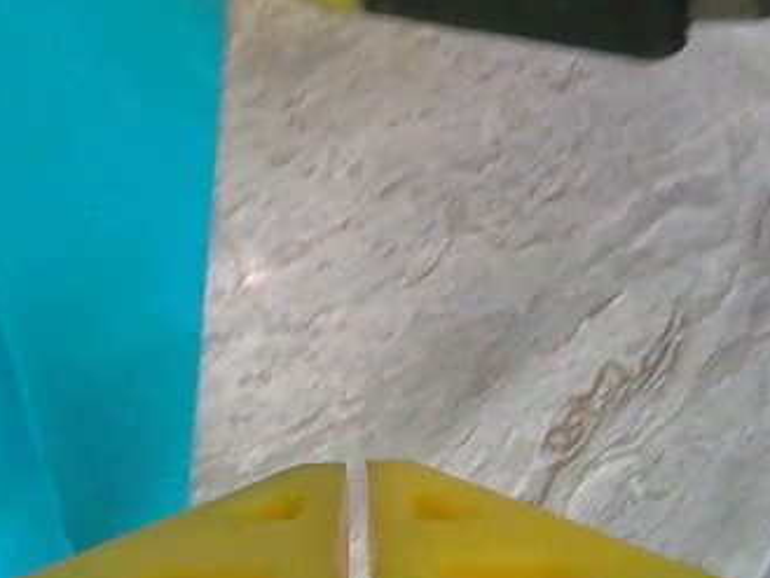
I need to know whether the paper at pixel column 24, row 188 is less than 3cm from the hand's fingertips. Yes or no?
no
